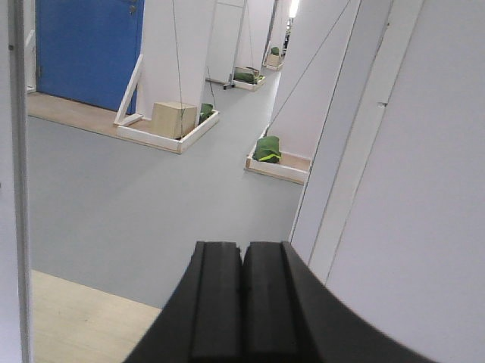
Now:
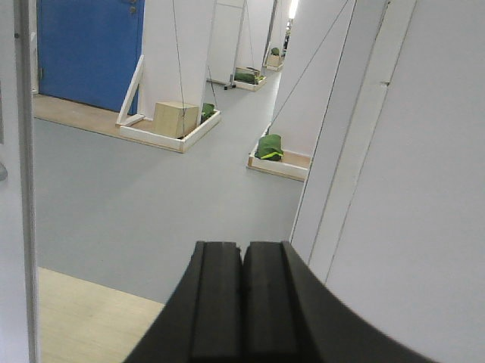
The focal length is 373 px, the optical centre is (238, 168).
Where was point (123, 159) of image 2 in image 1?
[120, 159]
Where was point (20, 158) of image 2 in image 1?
[13, 170]
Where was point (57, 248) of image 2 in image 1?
[53, 250]
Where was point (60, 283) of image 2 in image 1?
[55, 287]
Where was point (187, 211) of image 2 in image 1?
[184, 213]
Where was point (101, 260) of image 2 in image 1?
[97, 263]
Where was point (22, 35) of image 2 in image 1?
[16, 46]
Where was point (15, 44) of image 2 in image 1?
[9, 56]
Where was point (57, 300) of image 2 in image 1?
[53, 304]
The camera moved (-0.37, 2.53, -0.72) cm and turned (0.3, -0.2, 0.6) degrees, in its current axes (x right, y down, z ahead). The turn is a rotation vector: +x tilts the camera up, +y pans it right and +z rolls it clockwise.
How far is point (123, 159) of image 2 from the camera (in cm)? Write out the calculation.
Same point in image 1: (120, 159)
Lens distortion: small
Without the rotation = (120, 159) rotated by (-0.3, 0.2, -0.6) degrees = (121, 162)
Shift in y = 162 - 159 = 3 px, too small to triangulate
Depth: about 260.2 cm
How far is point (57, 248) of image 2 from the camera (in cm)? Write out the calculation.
Same point in image 1: (53, 250)
Lens distortion: small
Without the rotation = (53, 250) rotated by (-0.3, 0.2, -0.6) degrees = (55, 254)
Shift in y = 254 - 248 = 6 px, too small to triangulate
Depth: about 164.4 cm
